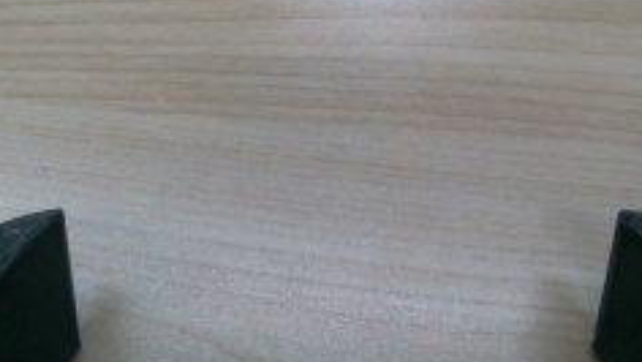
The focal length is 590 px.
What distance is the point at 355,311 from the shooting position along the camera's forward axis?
0.101 meters

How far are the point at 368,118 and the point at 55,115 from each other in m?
0.064

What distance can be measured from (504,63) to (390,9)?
0.028 meters

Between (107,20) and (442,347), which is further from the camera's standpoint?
(107,20)

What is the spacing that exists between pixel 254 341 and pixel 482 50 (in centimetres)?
7.9

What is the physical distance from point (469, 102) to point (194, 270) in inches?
2.57

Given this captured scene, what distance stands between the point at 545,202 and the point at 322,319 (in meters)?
0.048

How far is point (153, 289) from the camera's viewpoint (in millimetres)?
101

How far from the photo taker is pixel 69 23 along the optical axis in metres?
0.130

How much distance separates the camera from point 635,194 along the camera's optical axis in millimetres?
115

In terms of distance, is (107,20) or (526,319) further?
(107,20)

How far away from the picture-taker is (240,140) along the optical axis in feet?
0.385

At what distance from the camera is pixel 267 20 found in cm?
13.3

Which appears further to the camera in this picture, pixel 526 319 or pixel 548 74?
pixel 548 74

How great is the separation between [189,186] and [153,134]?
0.014 m

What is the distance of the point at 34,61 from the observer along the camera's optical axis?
125 millimetres

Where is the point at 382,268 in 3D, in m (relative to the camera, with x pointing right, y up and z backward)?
(0.011, -0.016, -0.106)

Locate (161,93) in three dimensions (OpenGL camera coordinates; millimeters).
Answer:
(-33, 18, -122)

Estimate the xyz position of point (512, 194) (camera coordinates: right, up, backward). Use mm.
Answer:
(36, -3, -114)

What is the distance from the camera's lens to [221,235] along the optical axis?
0.107 metres

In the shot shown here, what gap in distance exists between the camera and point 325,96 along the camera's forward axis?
0.405 feet
